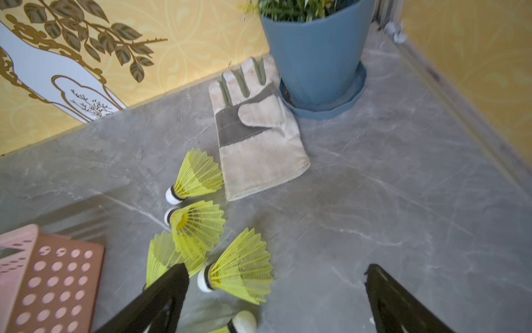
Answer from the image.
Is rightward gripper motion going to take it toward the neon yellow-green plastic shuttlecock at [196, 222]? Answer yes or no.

No.

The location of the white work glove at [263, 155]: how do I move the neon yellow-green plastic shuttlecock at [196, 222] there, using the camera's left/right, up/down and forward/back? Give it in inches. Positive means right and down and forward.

[3.6, -3.5, 0.9]

